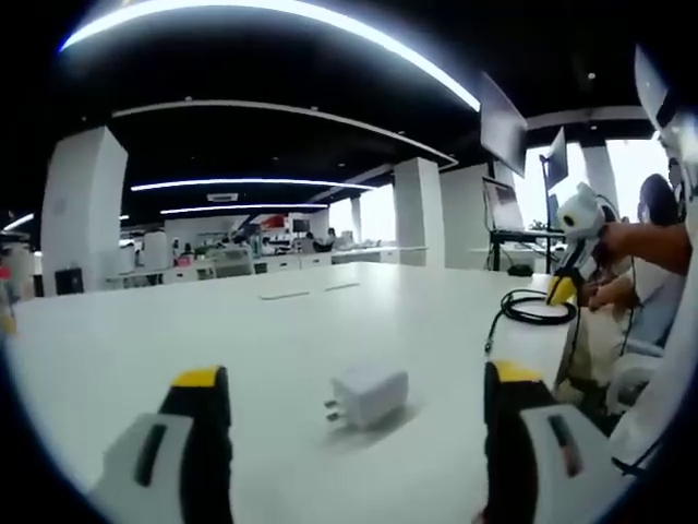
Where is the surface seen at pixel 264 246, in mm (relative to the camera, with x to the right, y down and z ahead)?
(-2471, -402, 6085)

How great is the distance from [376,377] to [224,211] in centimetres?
687.8

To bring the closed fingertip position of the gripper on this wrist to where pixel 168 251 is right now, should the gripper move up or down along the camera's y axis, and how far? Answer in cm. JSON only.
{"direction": "up", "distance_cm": 14.6}

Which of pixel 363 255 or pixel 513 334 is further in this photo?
pixel 363 255

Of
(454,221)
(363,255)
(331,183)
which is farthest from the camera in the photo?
(331,183)

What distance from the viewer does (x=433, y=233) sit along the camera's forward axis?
453.4 centimetres

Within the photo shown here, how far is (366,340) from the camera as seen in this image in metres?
0.30

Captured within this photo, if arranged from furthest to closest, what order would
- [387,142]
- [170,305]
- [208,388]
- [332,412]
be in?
1. [387,142]
2. [170,305]
3. [332,412]
4. [208,388]

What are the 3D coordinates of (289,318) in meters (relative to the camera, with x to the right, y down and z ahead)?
(-0.118, 0.107, 0.407)

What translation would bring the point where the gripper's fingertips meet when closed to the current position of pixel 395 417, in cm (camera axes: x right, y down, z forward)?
(3.4, 6.7, 1.7)

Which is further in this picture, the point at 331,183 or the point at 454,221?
the point at 331,183

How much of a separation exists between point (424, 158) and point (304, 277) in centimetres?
456.2

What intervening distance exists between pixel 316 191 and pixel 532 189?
5.29 metres

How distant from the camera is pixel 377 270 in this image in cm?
102.6

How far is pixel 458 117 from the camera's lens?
2.85 metres

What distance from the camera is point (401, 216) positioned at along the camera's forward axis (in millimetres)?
4896

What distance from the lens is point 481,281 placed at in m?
0.60

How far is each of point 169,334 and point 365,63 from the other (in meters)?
2.73

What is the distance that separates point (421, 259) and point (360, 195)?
2.77 meters

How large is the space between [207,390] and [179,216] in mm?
7312

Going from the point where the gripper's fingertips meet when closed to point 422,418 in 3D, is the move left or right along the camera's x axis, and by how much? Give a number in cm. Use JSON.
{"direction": "right", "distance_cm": 5.4}

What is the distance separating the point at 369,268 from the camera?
1.12 m

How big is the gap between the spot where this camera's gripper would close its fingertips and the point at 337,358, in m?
0.14

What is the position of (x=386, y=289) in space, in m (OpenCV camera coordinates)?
(0.088, 0.077, 0.601)

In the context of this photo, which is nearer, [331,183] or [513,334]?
[513,334]

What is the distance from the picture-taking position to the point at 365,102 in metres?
2.54

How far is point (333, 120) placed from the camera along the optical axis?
9.722 feet
